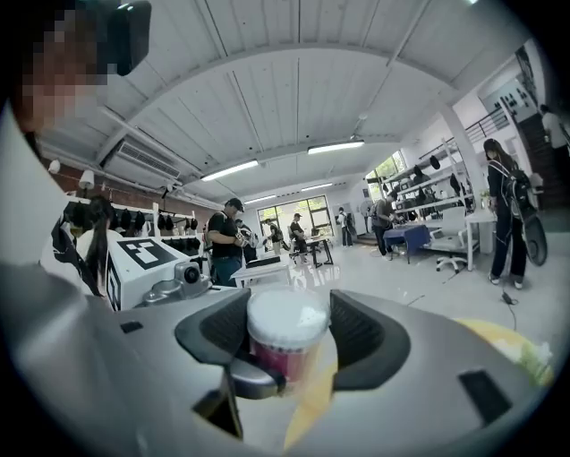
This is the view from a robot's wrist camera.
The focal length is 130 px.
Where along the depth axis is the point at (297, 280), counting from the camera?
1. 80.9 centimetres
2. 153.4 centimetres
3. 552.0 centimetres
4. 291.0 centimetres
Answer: 4.
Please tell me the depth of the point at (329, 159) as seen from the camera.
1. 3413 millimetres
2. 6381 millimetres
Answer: 1.
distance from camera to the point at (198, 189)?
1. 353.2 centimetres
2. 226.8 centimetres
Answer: 1.
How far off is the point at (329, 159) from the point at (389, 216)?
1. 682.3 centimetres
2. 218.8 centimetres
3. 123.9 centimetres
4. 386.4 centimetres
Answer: 2.
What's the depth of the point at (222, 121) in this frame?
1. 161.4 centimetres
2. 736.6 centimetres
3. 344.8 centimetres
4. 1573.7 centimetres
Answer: 1.
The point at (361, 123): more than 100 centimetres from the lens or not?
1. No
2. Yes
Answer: 2.
